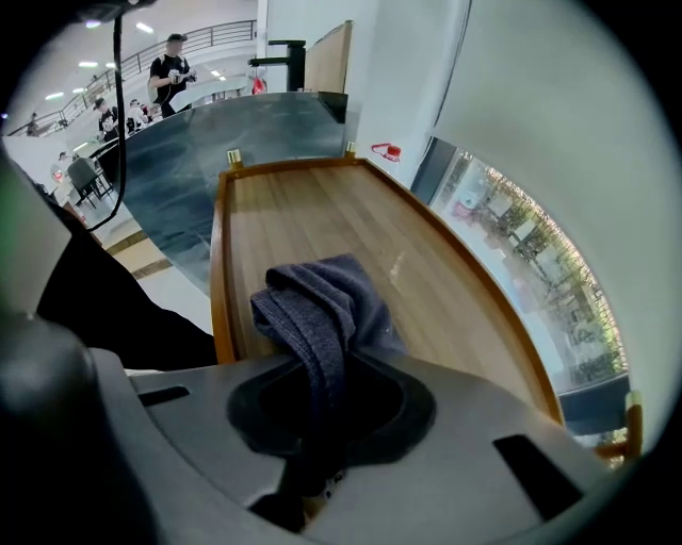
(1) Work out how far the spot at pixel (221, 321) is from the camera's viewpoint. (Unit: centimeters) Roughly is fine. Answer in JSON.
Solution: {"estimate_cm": 9}
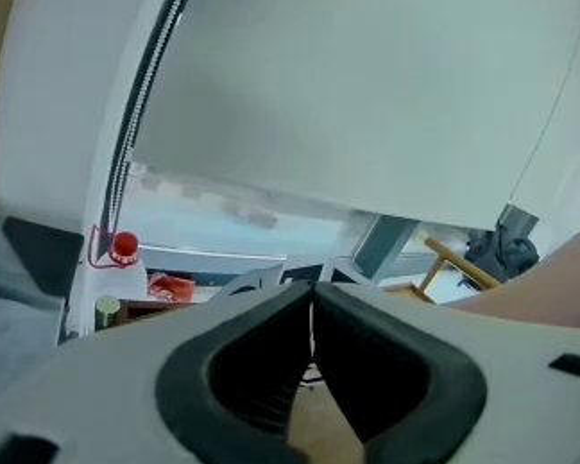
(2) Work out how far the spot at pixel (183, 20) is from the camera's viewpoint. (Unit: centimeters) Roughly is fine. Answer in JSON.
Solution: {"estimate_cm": 29}
